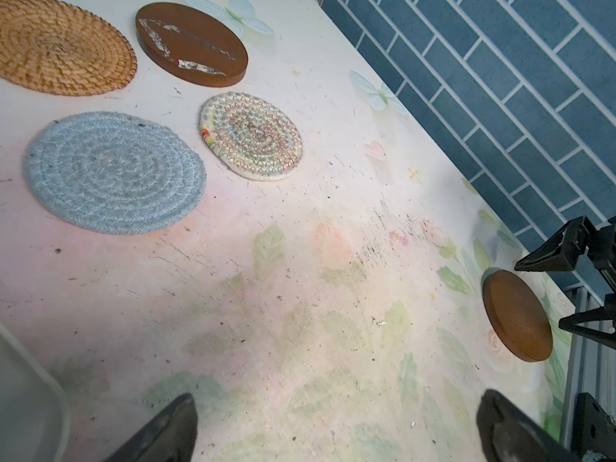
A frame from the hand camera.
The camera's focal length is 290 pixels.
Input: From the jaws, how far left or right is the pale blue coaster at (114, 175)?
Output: Left 16.1 centimeters
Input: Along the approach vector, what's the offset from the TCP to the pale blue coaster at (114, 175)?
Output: 15.0 centimeters
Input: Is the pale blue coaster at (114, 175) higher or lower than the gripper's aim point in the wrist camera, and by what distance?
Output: Up 3.2 centimeters
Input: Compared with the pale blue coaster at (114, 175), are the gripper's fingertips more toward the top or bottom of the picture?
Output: Bottom
